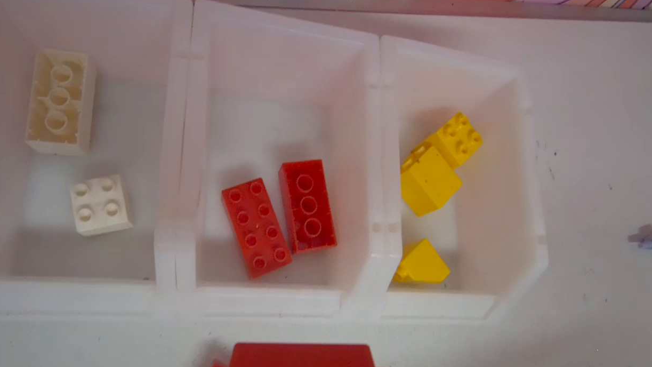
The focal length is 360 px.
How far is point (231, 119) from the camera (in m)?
0.28
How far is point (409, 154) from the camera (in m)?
0.32
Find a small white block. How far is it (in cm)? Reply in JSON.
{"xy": [98, 196], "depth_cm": 24.1}
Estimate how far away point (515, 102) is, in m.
0.27
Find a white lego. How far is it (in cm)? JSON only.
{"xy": [63, 71], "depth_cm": 24.6}
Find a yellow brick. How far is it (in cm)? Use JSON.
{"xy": [432, 182], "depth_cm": 28.5}
